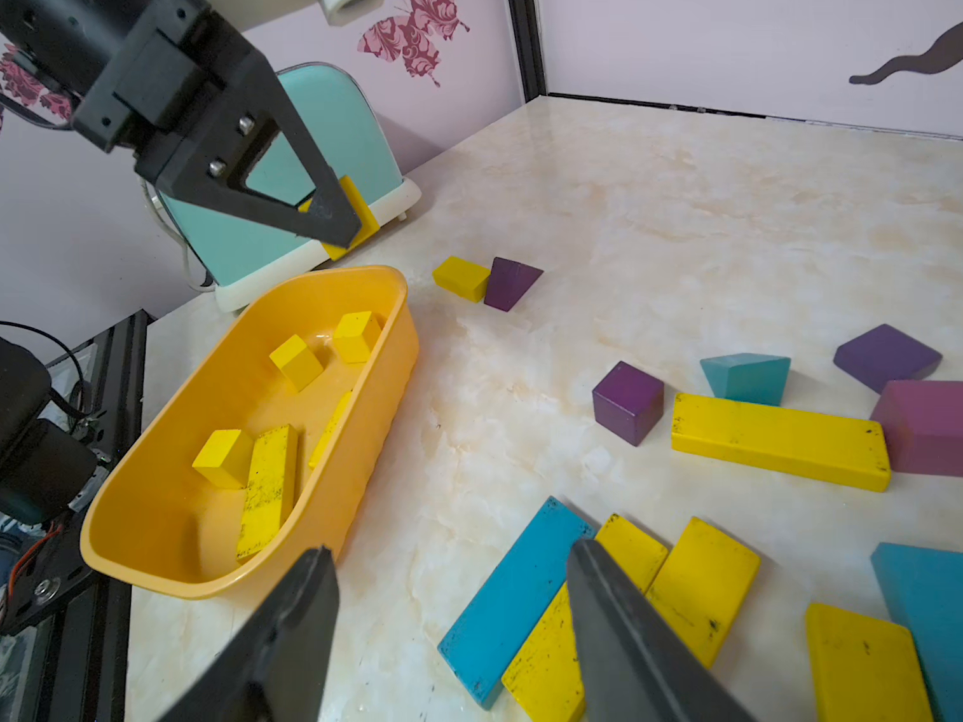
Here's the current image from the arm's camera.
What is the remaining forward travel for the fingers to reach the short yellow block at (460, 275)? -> Estimated 12.7 inches.
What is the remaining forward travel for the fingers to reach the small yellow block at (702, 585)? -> Estimated 2.3 inches.
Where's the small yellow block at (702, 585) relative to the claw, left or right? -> Right for the small yellow block at (702, 585).
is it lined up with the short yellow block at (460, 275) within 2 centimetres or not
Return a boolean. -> false
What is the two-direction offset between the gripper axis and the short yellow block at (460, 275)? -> The gripper should go 0.2 inches right and 2.1 inches down.
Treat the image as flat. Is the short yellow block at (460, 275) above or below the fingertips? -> The short yellow block at (460, 275) appears above the fingertips in the image.
